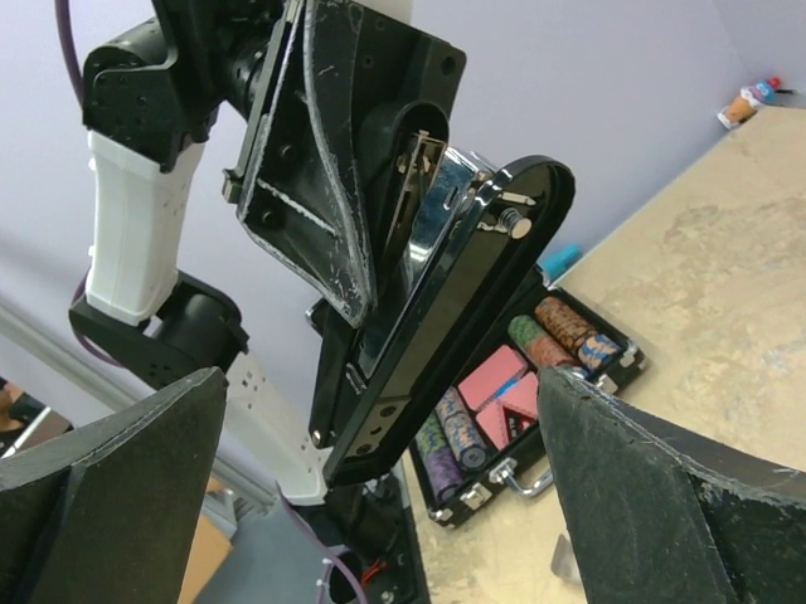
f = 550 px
<question>gripper to the stapler at <455, 302>: go left or go right?</question>
<answer>right</answer>
<question>how much further does the gripper need to advance to be level with the stapler at <455, 302>
I need it in metres. Roughly is fine.</question>
<answer>0.04 m</answer>
